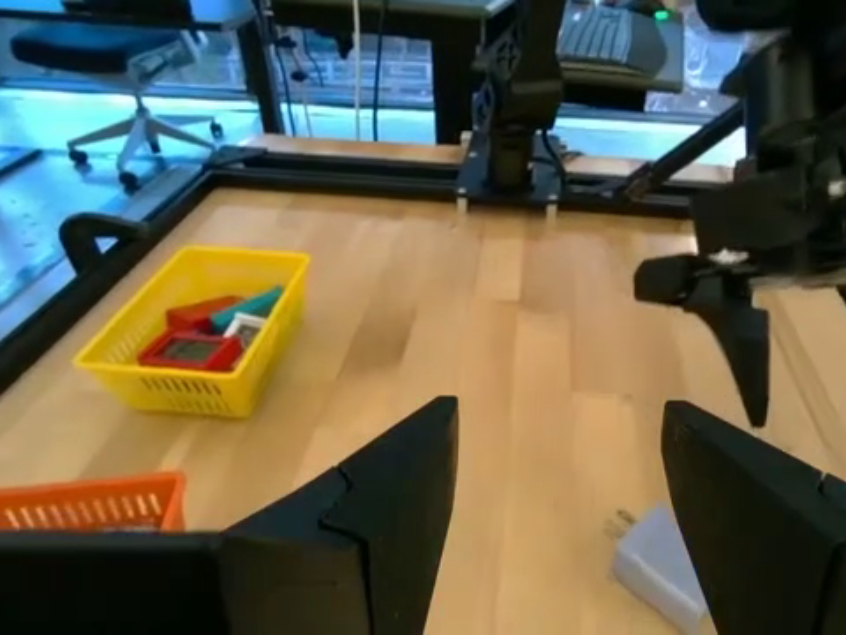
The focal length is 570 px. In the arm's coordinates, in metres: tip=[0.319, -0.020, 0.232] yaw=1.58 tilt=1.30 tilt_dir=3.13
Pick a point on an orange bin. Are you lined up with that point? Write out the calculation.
Orange bin: pixel (122, 503)
Spot straight below the gripper: below the image
Gap right in the image ≈ -0.210 m
Gap up in the image ≈ 0.118 m
Image right, in the arm's axes = (cos(yaw), sin(yaw)) = (cos(1.58), sin(1.58)) = (-0.009, 1.000)
Image up, in the arm's axes = (-sin(yaw), cos(yaw)) = (-1.000, -0.009)
Move = gap right · image right + gap up · image up = -0.210 · (-0.009, 1.000) + 0.118 · (-1.000, -0.009) = (-0.116, -0.211) m
Target = tip + move = (0.319, -0.020) + (-0.116, -0.211) = (0.203, -0.231) m
Length of the move = √((-0.116)² + (-0.211)²) = 0.241 m
Lined up (within 0.02 m)? 0.241 ≥ 0.02, so no
